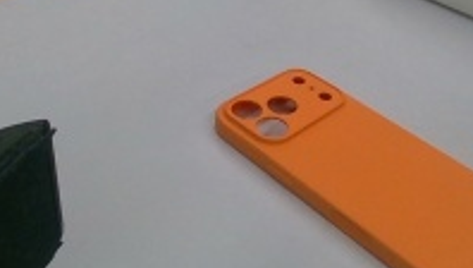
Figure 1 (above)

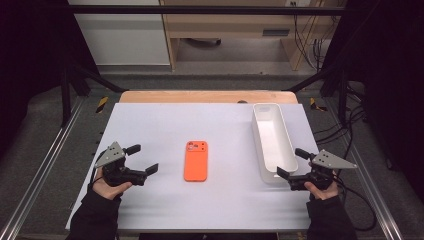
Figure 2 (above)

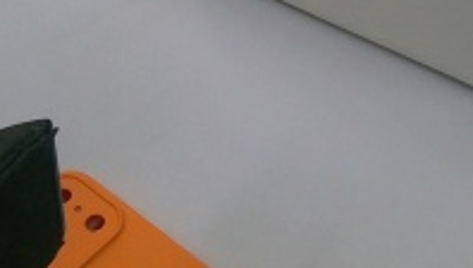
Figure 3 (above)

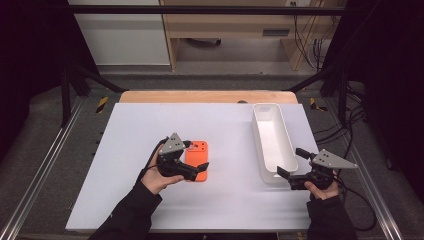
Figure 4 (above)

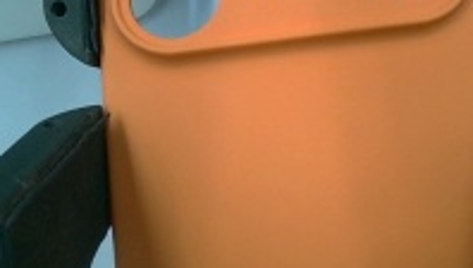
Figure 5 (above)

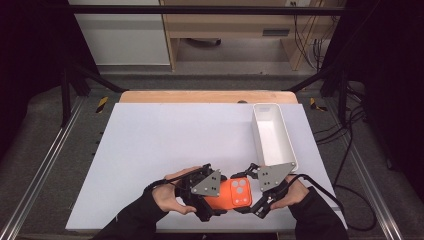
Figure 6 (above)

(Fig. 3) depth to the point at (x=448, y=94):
29.2 centimeters
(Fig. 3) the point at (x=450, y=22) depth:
27.2 centimeters
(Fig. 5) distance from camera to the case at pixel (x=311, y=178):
9.6 centimeters
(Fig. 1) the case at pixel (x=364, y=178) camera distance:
25.3 centimeters
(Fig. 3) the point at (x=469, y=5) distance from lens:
26.0 centimeters
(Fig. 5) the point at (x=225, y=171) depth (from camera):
9.8 centimeters
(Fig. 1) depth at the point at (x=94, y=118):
29.0 centimeters
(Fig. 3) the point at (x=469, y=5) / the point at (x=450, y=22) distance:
1.5 centimeters
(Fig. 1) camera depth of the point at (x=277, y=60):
34.6 centimeters
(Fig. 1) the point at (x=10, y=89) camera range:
30.4 centimeters
